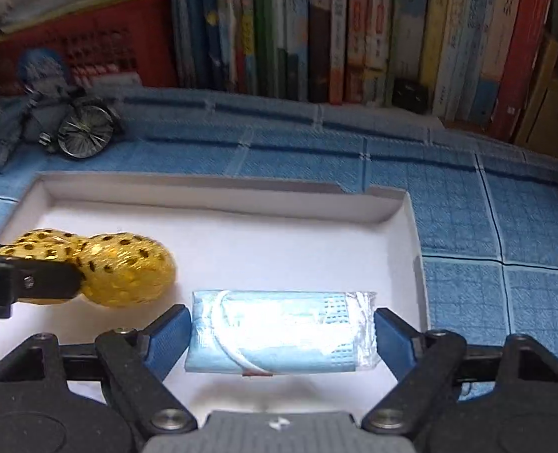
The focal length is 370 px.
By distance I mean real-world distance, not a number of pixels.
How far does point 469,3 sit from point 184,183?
12.11 inches

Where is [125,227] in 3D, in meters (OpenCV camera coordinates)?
(-0.117, 0.001, 0.268)

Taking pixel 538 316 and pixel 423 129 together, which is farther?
pixel 423 129

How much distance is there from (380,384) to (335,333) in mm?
77

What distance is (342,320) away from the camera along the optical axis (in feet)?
0.452

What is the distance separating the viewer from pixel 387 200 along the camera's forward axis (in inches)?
9.52

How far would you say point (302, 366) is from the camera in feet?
0.426

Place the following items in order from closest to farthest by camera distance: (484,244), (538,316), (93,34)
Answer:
(538,316)
(484,244)
(93,34)

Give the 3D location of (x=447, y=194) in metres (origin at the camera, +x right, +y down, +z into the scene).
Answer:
(0.138, -0.026, 0.283)

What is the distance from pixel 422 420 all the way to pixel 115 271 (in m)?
0.154

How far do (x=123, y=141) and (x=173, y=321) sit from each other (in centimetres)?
28.9

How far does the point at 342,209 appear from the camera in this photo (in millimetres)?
252

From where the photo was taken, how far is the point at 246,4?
30.5cm

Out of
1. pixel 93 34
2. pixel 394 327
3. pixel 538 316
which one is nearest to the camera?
pixel 394 327

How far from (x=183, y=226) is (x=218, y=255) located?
39mm

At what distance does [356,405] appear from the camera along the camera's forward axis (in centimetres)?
18.0

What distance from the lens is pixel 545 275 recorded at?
0.227 m

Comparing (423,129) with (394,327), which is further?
(423,129)

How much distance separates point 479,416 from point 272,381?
15.4 cm

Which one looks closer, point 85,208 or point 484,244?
point 484,244

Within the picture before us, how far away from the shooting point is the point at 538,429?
1.76 inches

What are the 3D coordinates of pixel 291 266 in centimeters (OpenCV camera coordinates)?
(0.8, 2.6, 24.3)

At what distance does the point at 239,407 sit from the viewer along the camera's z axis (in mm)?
183
